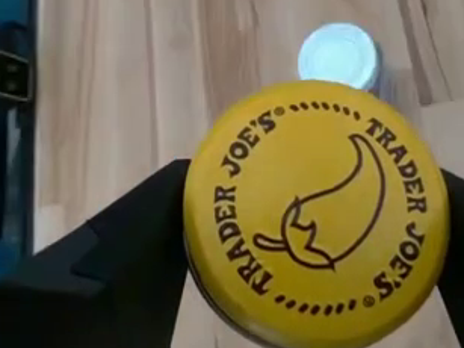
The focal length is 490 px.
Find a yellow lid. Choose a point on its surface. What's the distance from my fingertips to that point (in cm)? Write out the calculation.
Where the fingertips would meet: at (311, 185), depth ≈ 10.9 cm
Yellow lid: at (316, 214), depth ≈ 8.2 cm
Ahead = object depth − fingertip depth = 8.2 − 10.9 = -2.7 cm
Right of the fingertips ≈ -0.2 cm
Down from the fingertips ≈ 0.0 cm
Total distance = √(ahead² + right² + down²) = √((-2.7)² + (-0.2)² + 0.0²) = 2.7 cm
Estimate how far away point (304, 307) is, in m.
0.078
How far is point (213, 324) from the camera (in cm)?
38.1
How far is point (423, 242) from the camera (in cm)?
8.2
